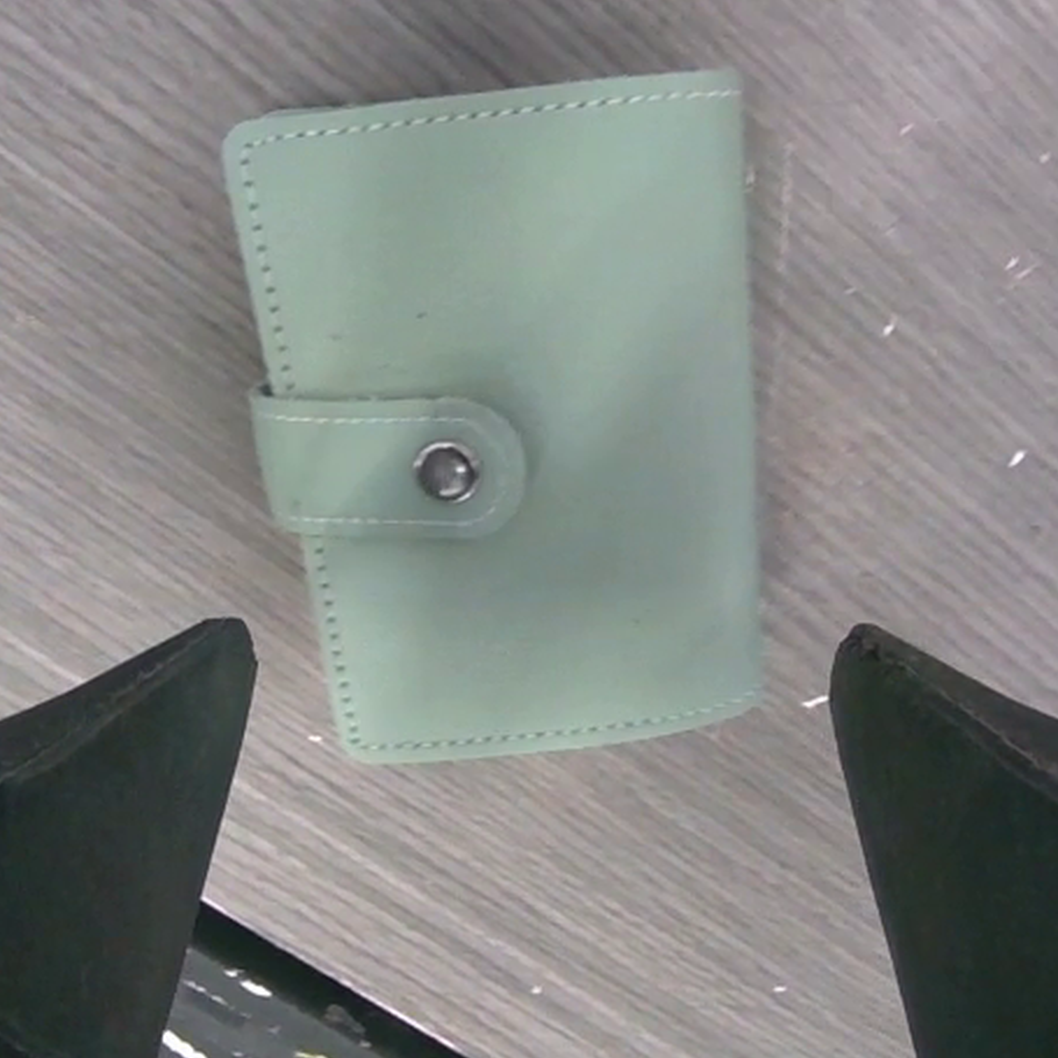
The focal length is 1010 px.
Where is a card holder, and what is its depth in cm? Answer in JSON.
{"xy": [494, 236], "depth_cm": 14.6}
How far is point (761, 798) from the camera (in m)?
0.20
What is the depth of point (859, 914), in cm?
21.3
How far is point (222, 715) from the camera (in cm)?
13.8
